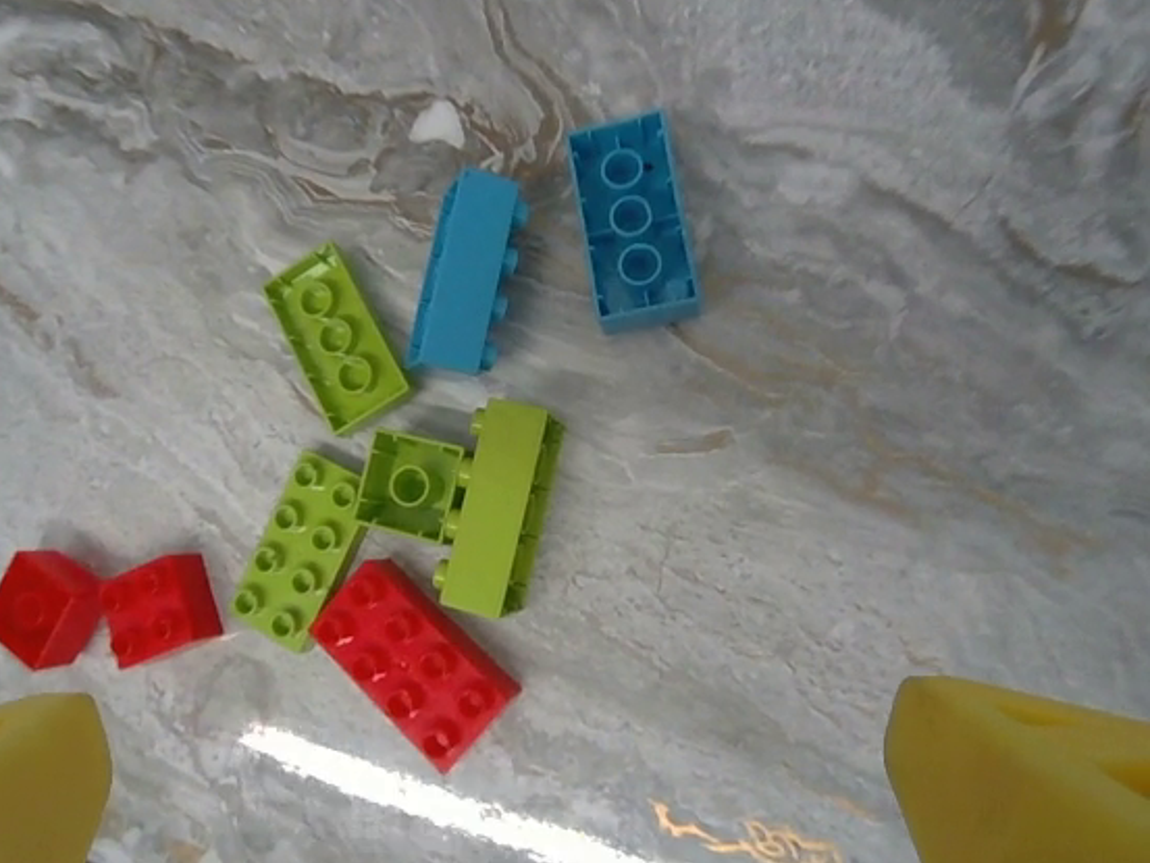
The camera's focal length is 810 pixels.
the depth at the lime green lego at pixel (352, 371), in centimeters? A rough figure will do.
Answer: The depth is 29 centimeters.
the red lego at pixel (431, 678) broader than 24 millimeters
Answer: Yes
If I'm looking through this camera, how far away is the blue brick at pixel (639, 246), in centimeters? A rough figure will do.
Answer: I'd estimate 25 centimeters.
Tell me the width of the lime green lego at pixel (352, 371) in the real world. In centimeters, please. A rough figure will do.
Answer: I'd estimate 3 centimeters.
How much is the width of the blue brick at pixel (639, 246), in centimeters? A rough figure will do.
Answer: It measures about 3 centimeters.
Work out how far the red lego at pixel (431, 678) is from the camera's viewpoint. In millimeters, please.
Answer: 248 millimeters or so.
